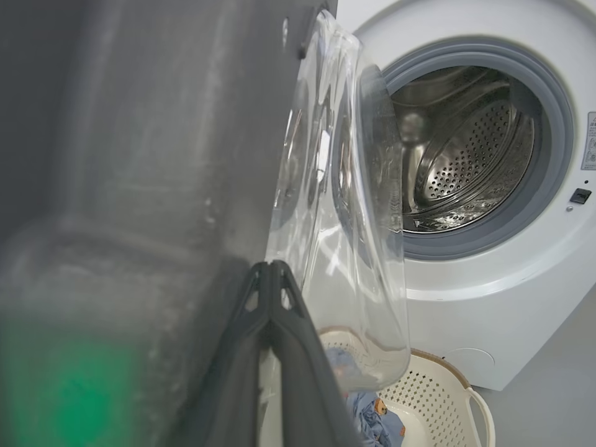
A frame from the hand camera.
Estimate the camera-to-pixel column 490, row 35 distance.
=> About 14.2 inches.
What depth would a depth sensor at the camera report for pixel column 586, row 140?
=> Pixel column 586, row 140 sits about 15.9 inches away.
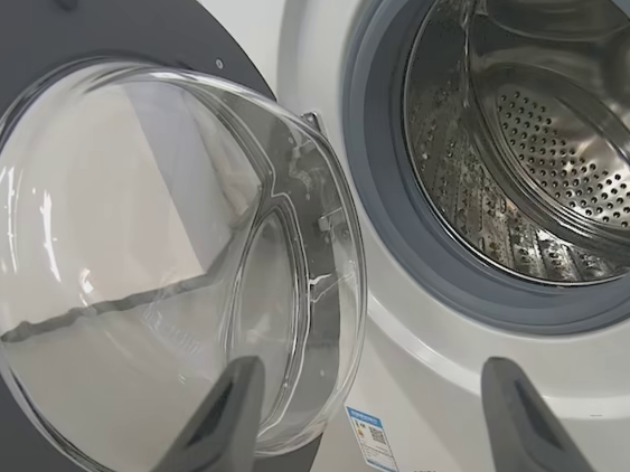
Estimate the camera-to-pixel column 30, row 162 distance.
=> About 10.8 inches.
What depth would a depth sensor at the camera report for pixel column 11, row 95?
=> Pixel column 11, row 95 sits about 11.0 inches away.
